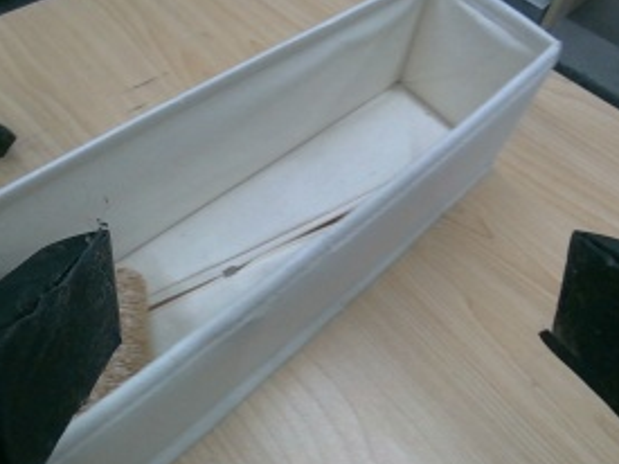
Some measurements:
The depth of the surface at (572, 106) minus the depth of the surface at (480, 422) comes out to 13.8 centimetres.
In camera coordinates, the surface at (55, 233) has a depth of 23.2 centimetres.
The depth at the surface at (415, 120) is 36.1 centimetres.
